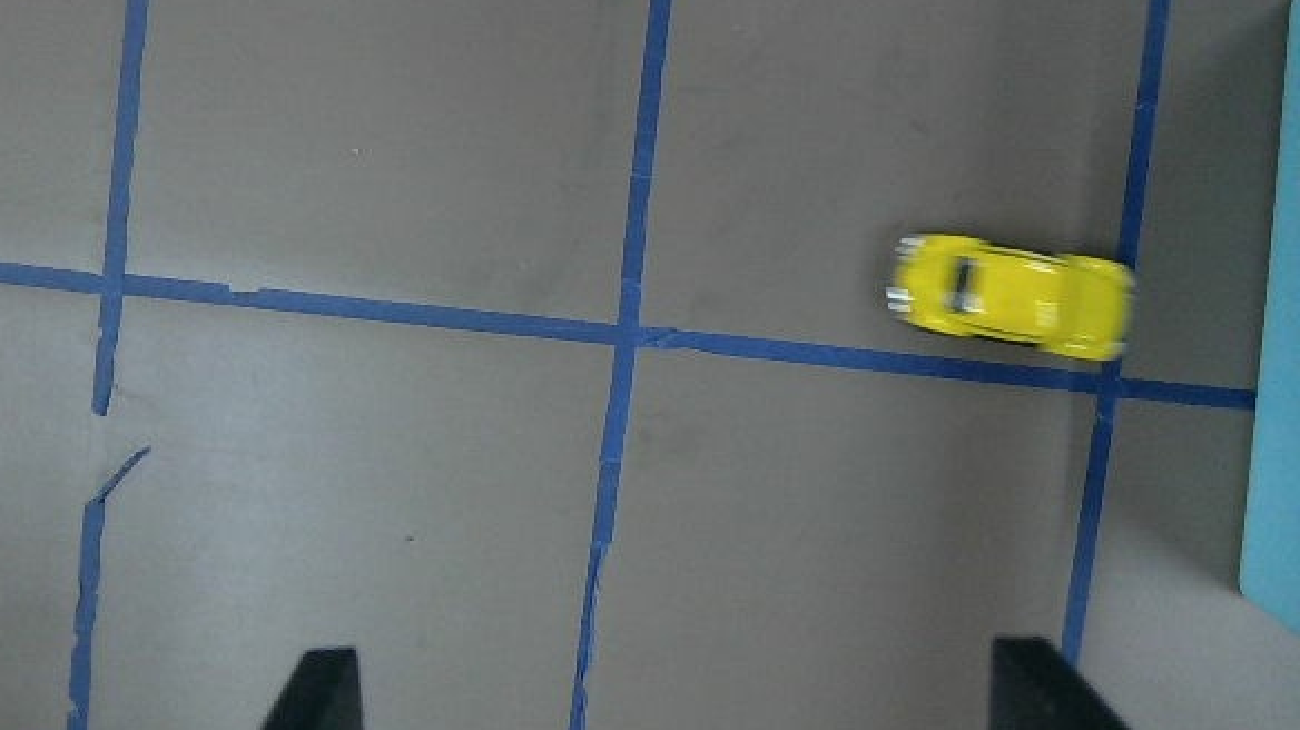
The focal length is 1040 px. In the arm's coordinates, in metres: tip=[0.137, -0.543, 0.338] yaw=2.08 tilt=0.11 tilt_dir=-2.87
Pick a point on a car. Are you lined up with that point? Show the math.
Car: at (960, 285)
Where the gripper would land: (602, 408)
Offset right in the image: about 0.169 m
Offset up in the image: about 0.056 m
Image right, in the arm's axes = (cos(yaw), sin(yaw)) = (cos(2.08), sin(2.08)) = (-0.487, 0.873)
Image up, in the arm's axes = (-sin(yaw), cos(yaw)) = (-0.873, -0.487)
Move = offset right * image right + offset up * image up = 0.169 * (-0.487, 0.873) + 0.056 * (-0.873, -0.487) = (-0.131, 0.120) m
New position = tip + move = (0.137, -0.543) + (-0.131, 0.120) = (0.006, -0.423) m
Distance to move = sqrt((-0.131)^2 + 0.120^2) = 0.178 m
Lined up (within 0.02 m)? 0.178 >= 0.02, so no
